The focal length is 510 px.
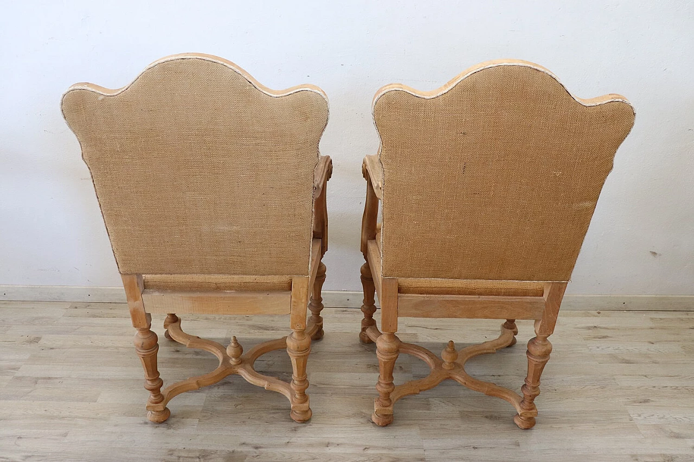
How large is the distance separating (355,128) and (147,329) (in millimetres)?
1025

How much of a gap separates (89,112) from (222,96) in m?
0.30

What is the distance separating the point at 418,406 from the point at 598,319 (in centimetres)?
101

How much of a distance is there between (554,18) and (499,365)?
1265 millimetres

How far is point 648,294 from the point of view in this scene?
226 cm

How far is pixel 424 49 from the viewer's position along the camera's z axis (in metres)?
1.83

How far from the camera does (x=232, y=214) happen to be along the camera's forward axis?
1274 mm

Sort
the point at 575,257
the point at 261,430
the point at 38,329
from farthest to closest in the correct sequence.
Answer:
the point at 38,329, the point at 261,430, the point at 575,257

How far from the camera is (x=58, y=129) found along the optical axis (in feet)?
6.42

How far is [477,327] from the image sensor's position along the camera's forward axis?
214cm

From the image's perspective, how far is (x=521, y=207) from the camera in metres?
1.24

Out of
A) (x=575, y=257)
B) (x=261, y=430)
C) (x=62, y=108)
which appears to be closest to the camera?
(x=62, y=108)

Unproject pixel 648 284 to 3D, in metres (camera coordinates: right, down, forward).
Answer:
(1.33, 0.24, 2.25)

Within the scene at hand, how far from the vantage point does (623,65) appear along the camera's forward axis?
186 cm

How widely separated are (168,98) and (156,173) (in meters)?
0.19

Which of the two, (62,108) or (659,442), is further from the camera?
(659,442)

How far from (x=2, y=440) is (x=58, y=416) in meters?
0.15

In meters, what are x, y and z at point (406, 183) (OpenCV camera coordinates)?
(0.14, -0.11, 1.22)

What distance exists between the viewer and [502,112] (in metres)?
1.12

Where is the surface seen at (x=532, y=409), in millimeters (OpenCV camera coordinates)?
(575, 554, 1578)

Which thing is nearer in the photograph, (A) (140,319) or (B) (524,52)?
(A) (140,319)

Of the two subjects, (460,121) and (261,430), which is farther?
(261,430)

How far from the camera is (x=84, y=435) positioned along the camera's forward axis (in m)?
1.53
